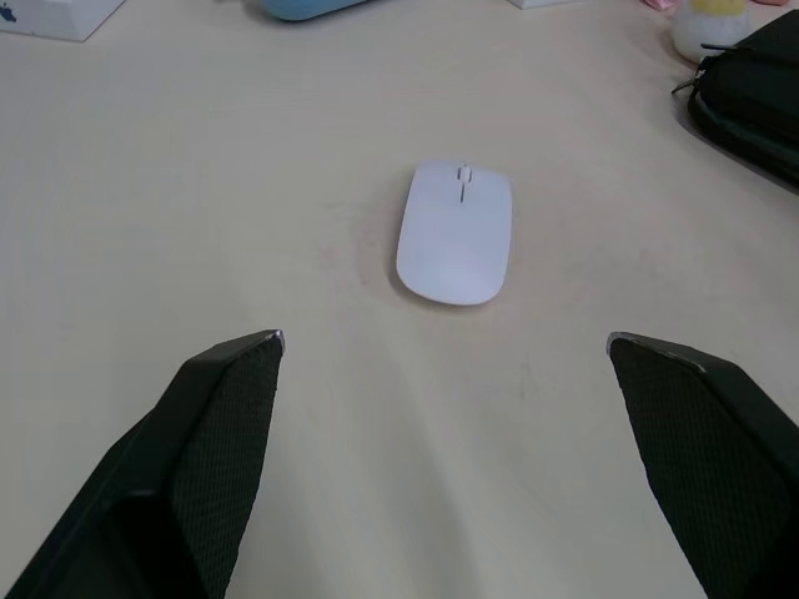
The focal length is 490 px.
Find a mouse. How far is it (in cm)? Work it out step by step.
Location: (455, 231)
Opposite edges: (402, 224), (509, 243)
Apparent size = sqrt((509 - 402)**2 + (243 - 224)**2) = 109 px
Actual size ~ 5.6 cm
Distance = focal length * actual size / apparent size = 490 * 5.6 / 109 = 25.2 cm
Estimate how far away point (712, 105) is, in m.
0.363
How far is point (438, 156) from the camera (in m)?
0.319
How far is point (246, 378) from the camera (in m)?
0.081
